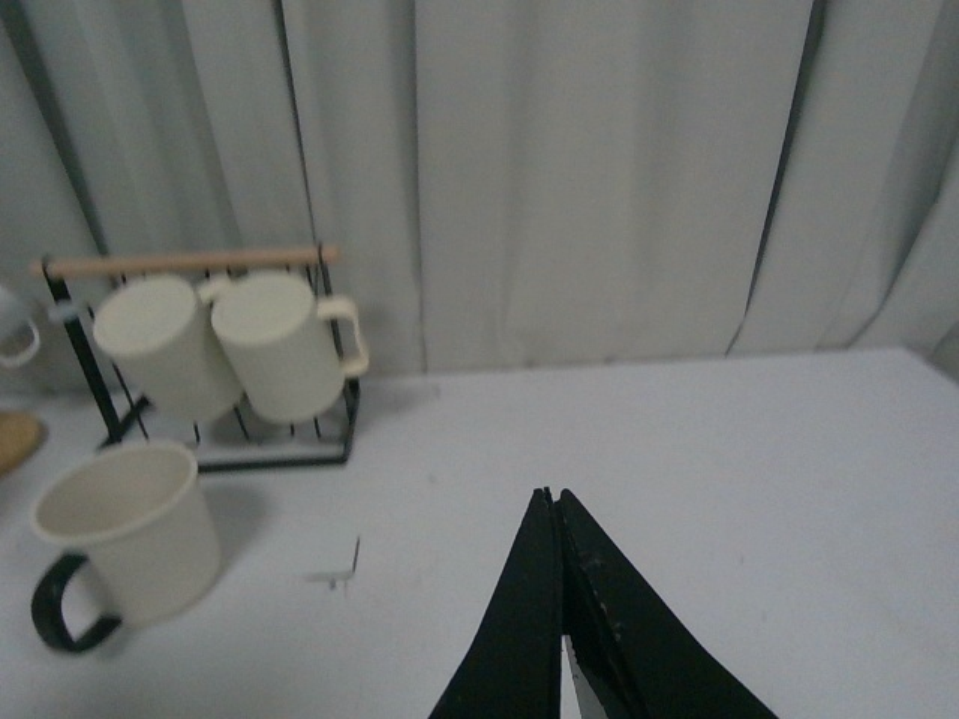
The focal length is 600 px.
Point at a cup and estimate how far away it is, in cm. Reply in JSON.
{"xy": [152, 517], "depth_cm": 34.3}
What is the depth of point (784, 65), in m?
0.477
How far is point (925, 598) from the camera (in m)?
0.389
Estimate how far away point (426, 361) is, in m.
0.641
